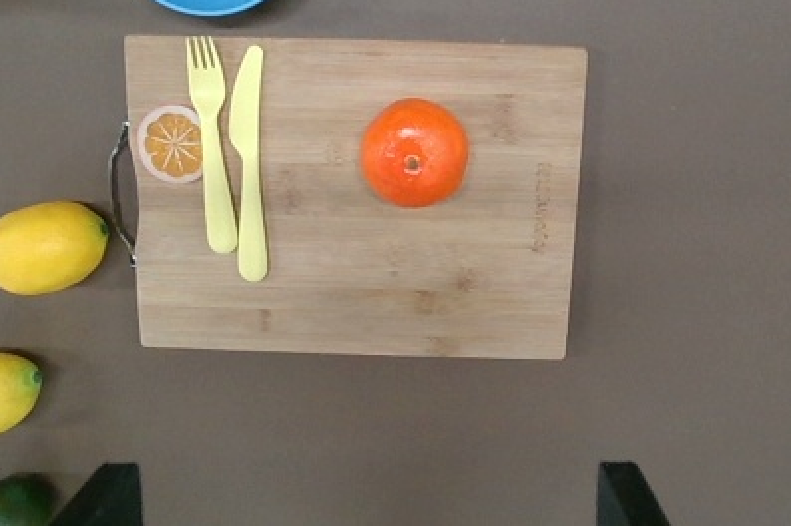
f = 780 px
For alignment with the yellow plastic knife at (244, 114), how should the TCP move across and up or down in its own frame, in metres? In the gripper frame, pointing the fingers straight at the yellow plastic knife at (244, 114) calls for a shift of 0.117 m to the left and 0.080 m up.
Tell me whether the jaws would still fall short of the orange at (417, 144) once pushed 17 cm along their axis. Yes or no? Yes.
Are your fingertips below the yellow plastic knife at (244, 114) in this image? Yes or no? Yes.
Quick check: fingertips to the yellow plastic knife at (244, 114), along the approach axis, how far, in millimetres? The fingertips would draw even with the yellow plastic knife at (244, 114) after a forward move of 399 mm.
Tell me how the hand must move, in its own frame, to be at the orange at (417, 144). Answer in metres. In gripper coordinates, the offset from the fingertips to the orange at (417, 144) is 0.007 m to the right, 0.060 m up and 0.348 m forward.
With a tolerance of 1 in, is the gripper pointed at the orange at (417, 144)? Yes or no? No.
